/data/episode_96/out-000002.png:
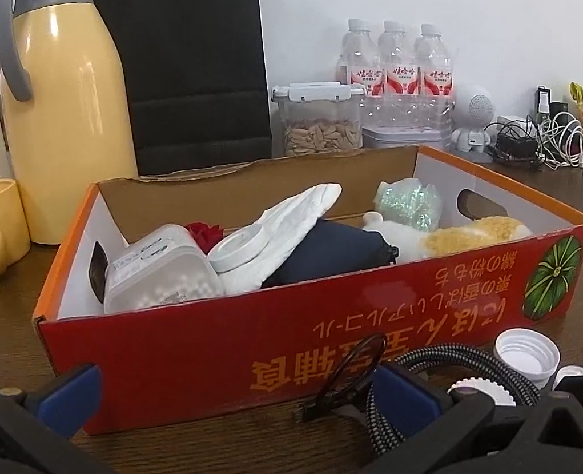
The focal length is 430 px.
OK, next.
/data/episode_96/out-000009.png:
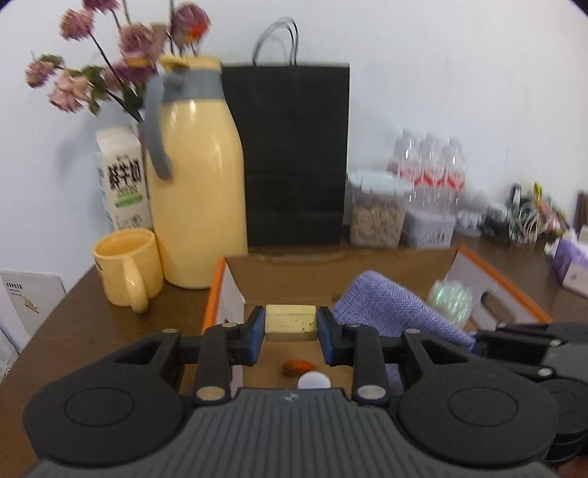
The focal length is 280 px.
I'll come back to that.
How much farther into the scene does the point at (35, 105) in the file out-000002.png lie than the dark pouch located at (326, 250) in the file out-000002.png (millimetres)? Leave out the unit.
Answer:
102
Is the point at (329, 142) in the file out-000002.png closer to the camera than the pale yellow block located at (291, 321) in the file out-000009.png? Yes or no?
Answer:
no
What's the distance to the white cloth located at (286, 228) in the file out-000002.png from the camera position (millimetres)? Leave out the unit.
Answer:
256
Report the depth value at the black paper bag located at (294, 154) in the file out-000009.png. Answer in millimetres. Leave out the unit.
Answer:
443
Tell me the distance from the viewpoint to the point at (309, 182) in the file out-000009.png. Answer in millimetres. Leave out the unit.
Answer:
462
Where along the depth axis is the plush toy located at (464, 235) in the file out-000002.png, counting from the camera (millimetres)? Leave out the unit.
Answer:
243
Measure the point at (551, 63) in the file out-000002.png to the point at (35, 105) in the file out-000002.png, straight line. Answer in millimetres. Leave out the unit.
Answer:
890
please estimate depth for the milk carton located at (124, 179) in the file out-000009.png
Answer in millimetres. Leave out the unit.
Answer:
376
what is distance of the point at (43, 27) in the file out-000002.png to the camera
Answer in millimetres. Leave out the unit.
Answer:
324
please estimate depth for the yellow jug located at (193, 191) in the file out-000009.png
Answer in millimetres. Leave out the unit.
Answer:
315
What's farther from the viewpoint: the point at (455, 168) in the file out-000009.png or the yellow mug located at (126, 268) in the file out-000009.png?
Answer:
point at (455, 168) in the file out-000009.png
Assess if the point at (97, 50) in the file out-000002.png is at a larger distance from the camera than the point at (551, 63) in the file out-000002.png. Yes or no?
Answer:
no
